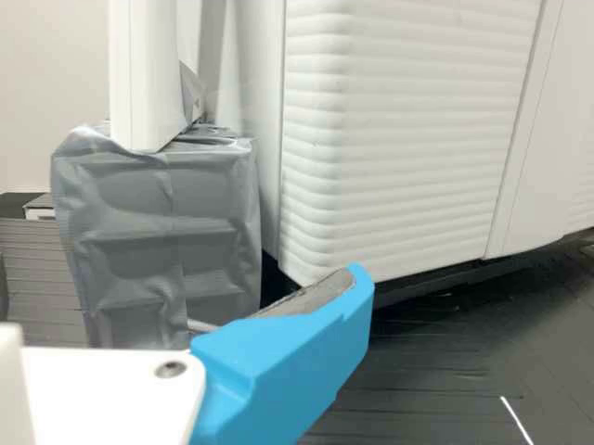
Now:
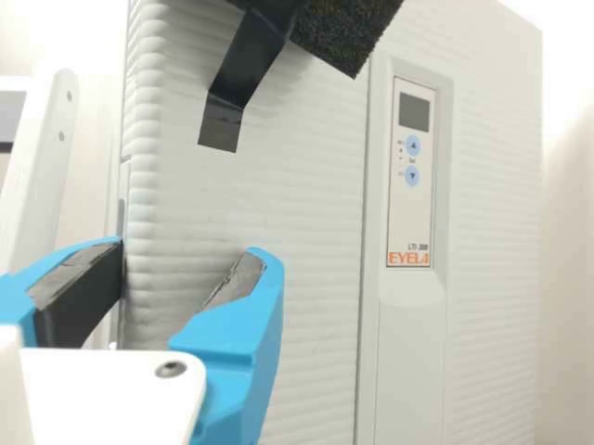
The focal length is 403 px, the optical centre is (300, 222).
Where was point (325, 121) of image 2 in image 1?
out of view
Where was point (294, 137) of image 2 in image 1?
out of view
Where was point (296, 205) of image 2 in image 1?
out of view
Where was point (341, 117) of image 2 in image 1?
out of view
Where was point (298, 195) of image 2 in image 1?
out of view
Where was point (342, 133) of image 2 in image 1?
out of view
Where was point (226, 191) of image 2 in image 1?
out of view
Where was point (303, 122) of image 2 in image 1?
out of view
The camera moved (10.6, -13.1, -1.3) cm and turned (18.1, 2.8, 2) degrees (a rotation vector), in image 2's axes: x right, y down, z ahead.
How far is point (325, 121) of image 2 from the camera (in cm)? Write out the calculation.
Match in image 1: out of view, so can't triangulate
Estimated depth ≈ 15.6 cm
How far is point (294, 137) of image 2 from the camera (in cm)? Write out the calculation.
Match in image 1: out of view, so can't triangulate
Estimated depth ≈ 14.8 cm
